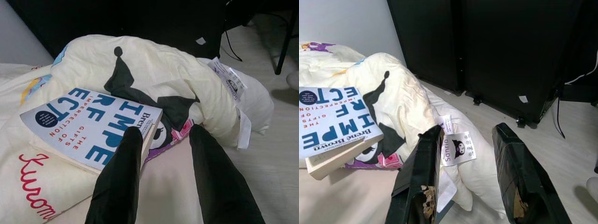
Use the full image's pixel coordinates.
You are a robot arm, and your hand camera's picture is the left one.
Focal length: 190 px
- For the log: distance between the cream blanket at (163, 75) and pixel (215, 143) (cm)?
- 24.0 cm
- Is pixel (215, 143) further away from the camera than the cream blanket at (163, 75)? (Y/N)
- N
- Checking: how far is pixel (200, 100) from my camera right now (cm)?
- 31.6 cm
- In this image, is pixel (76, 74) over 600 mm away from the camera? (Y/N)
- N
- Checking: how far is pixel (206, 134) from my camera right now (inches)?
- 3.5 in
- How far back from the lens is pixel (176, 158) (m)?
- 0.350 m
